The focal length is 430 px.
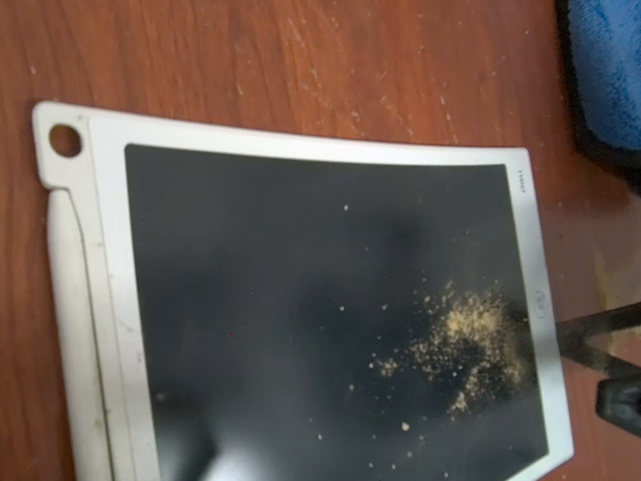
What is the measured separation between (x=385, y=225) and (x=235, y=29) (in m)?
0.09

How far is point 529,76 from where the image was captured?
29.1cm

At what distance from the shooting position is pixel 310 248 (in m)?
0.15

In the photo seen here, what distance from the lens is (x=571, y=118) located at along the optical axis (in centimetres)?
32.7

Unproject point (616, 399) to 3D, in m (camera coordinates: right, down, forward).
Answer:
(0.122, 0.065, 0.215)

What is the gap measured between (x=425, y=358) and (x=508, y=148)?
0.415ft

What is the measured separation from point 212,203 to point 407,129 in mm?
107

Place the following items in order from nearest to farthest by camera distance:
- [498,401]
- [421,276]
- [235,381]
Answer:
[235,381] < [421,276] < [498,401]

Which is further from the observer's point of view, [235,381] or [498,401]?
[498,401]

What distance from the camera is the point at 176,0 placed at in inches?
5.04

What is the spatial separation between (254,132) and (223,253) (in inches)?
1.57

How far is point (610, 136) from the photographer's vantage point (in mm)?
317

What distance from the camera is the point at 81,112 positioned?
100 millimetres

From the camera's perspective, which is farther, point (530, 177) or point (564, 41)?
point (564, 41)

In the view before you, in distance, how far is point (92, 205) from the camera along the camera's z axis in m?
0.10

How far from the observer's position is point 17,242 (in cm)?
8.6

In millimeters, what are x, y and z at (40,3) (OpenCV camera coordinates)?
(-70, -56, 99)

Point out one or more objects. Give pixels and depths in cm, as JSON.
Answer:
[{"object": "blue cloth", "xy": [633, 37], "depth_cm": 34.4}, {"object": "tablet", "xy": [310, 349], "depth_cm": 14.2}]
